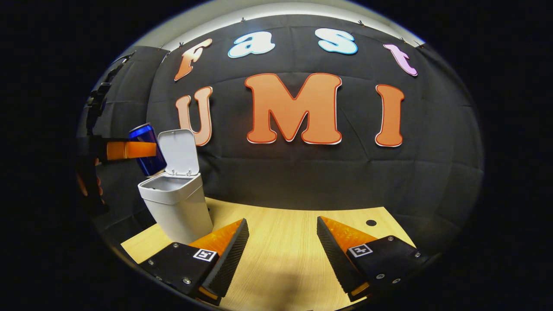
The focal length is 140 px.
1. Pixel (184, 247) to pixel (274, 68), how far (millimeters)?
Estimated: 590 mm.
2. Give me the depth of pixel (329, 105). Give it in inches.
Estimated at 16.7 in.
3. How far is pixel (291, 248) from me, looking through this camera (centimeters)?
39.8 cm or so.
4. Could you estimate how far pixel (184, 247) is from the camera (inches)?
The camera is 2.5 in from pixel (184, 247).
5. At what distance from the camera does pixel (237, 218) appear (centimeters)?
It's 59.2 cm away.
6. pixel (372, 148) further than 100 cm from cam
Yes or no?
no
